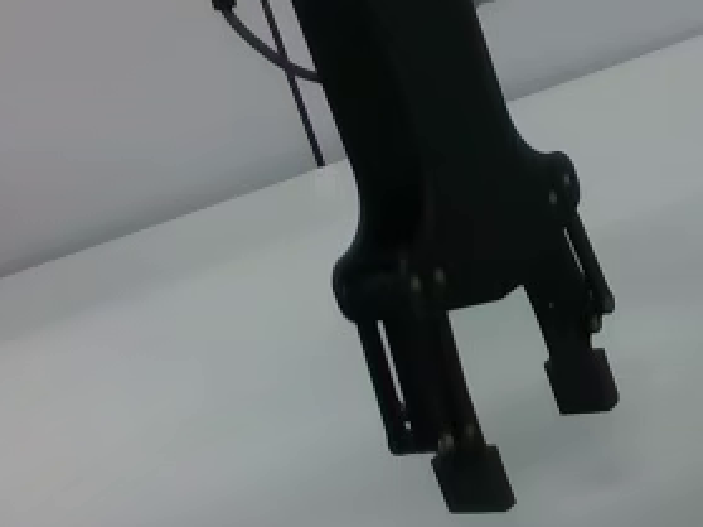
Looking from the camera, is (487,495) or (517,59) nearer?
(487,495)

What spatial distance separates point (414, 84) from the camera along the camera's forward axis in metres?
0.40

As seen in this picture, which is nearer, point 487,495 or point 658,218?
point 487,495

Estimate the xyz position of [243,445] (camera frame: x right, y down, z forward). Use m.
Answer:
(-0.044, 0.073, 0.621)

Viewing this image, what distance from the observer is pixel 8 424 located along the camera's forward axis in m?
0.70

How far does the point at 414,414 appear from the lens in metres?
0.42

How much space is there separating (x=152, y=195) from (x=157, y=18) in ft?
0.33

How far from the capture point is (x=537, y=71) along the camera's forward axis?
90.7 cm

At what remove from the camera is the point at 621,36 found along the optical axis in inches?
35.72

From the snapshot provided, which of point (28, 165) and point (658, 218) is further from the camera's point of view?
point (28, 165)

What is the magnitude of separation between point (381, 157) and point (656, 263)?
278 millimetres

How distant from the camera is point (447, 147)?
40.4cm

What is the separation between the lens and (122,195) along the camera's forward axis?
88.3 centimetres

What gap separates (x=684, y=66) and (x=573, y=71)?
7.3 cm

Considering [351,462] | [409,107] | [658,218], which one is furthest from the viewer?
[658,218]

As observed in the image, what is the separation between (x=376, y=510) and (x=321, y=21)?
0.21 m

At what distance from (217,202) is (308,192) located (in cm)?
7.0

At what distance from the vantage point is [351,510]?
552mm

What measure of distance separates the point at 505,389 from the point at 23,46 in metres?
0.37

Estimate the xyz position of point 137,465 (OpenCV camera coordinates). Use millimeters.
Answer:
(-86, 82, 631)

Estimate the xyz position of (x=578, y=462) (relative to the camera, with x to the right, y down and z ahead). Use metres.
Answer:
(0.080, 0.071, 0.535)

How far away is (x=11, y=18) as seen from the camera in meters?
0.83

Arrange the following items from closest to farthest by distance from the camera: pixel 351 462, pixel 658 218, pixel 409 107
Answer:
1. pixel 409 107
2. pixel 351 462
3. pixel 658 218
